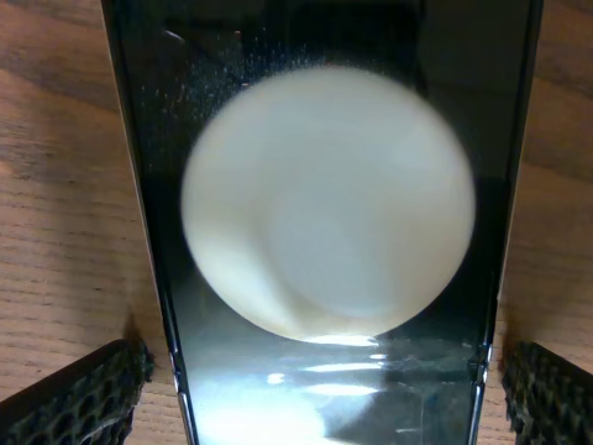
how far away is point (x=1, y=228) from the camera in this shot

3.5 inches

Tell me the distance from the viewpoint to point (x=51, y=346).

3.9 inches

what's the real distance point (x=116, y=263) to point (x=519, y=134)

3.5 inches

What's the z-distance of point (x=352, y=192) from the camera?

3.0 inches

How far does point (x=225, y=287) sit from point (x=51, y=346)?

1.9 inches

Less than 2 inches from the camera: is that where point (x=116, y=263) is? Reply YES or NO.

NO

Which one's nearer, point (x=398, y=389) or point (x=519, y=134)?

point (x=519, y=134)

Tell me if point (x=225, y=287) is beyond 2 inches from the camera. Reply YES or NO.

YES

